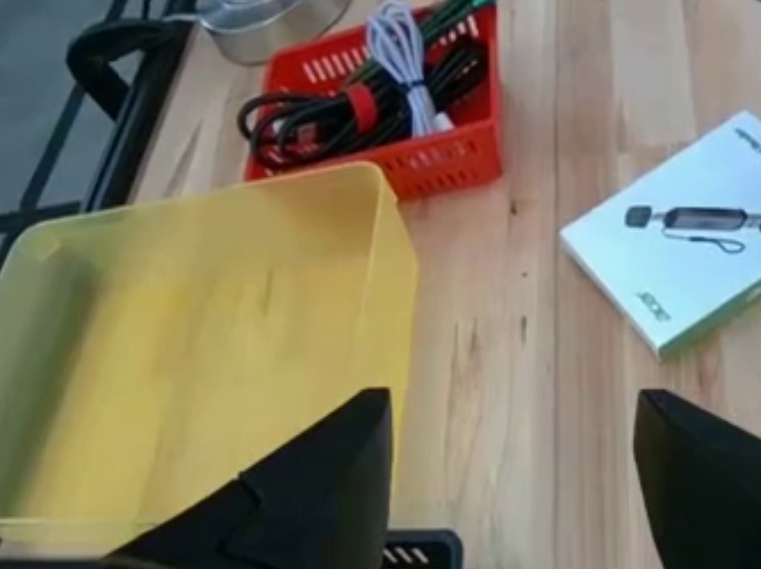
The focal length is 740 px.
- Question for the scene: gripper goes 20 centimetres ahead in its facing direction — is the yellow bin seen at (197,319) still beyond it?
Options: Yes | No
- Yes
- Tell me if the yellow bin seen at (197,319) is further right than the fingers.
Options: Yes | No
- No
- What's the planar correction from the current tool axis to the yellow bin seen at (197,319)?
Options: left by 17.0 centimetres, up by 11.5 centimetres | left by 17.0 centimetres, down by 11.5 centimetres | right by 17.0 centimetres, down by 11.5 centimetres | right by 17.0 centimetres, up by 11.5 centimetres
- left by 17.0 centimetres, down by 11.5 centimetres
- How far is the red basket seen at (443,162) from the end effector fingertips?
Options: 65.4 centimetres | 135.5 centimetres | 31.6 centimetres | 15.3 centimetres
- 31.6 centimetres
